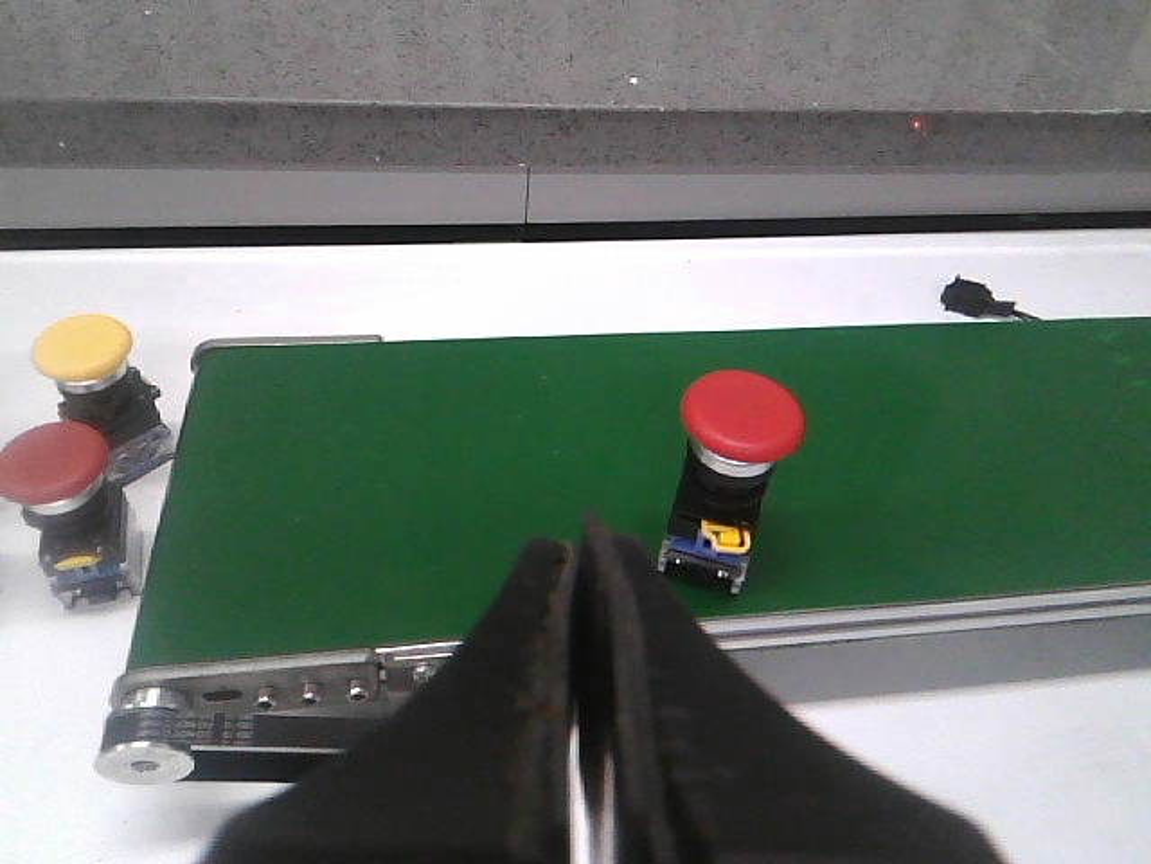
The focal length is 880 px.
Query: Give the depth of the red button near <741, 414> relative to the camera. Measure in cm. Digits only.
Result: 28.2
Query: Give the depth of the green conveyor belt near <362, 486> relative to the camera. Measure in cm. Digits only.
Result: 33.4
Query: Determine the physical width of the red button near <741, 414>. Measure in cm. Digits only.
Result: 3.9
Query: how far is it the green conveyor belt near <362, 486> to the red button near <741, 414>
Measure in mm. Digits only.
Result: 146
